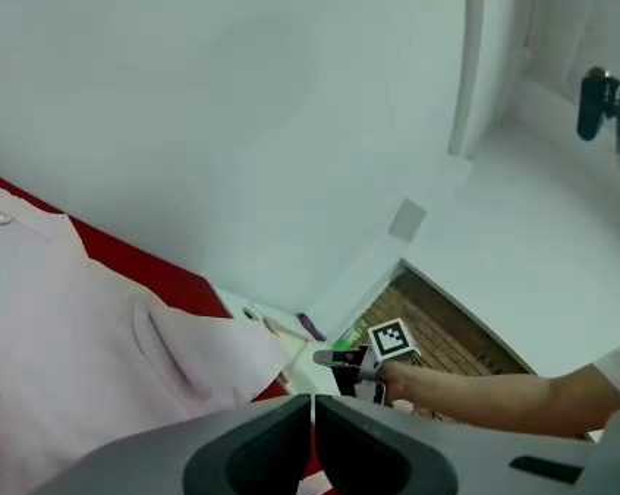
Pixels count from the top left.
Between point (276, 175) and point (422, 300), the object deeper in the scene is point (422, 300).
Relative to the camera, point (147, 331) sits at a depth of 20.7 centimetres.
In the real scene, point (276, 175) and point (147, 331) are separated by 43.2 centimetres, point to point.
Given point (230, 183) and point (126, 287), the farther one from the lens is point (230, 183).
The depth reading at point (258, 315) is 60.1 centimetres.
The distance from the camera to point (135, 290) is 24.8 centimetres.
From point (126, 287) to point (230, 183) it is 29.5 centimetres.
